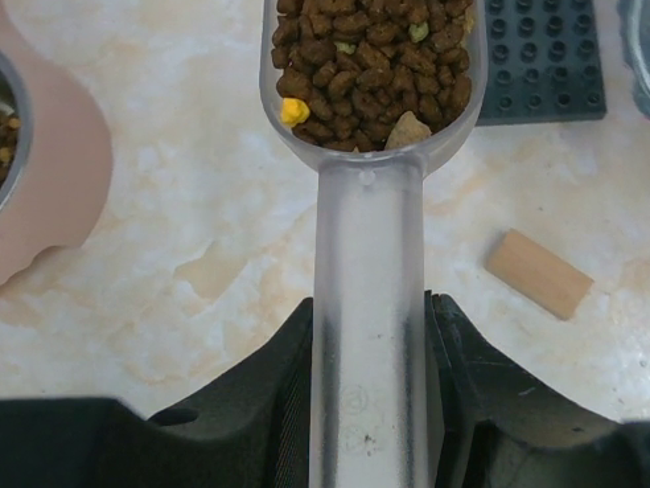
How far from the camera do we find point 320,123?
0.148 meters

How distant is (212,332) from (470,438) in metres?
0.263

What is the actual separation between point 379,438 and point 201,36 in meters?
0.312

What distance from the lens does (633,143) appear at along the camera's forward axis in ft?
0.990

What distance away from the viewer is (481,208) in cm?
30.9

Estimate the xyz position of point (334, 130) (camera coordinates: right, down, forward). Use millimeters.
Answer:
(3, -29, 147)

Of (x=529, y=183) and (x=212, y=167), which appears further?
(x=212, y=167)

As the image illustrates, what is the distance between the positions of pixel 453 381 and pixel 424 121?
7.3 cm

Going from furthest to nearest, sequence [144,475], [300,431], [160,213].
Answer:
[160,213]
[300,431]
[144,475]

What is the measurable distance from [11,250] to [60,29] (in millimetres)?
155

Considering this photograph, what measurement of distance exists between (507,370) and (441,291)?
0.682 feet

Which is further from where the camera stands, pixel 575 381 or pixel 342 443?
pixel 575 381

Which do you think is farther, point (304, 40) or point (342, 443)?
point (304, 40)

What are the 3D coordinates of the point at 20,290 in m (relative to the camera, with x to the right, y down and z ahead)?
(-0.173, 0.026, 0.343)

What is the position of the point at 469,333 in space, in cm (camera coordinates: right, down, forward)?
(3.1, 1.9, 11.9)

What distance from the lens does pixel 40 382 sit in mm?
330

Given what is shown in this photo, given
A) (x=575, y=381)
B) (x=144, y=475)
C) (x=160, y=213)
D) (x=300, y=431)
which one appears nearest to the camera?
(x=144, y=475)

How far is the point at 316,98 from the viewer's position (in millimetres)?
148

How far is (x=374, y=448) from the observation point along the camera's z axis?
10.9cm

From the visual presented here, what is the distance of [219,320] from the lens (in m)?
0.320

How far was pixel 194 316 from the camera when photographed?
1.060 ft

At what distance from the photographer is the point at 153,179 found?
345 mm

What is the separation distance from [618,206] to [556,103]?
66 millimetres
